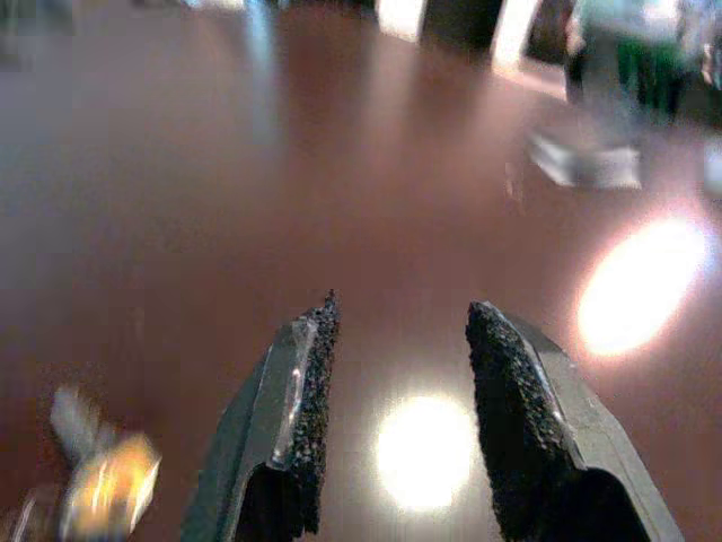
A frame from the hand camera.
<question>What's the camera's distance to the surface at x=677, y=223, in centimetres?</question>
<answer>35.6</answer>
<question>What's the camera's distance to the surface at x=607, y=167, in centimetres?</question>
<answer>42.0</answer>
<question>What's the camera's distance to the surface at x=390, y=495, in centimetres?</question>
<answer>15.3</answer>
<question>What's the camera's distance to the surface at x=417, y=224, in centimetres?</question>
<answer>29.6</answer>
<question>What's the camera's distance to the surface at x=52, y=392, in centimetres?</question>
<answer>16.6</answer>
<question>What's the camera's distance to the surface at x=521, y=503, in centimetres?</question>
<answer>7.6</answer>
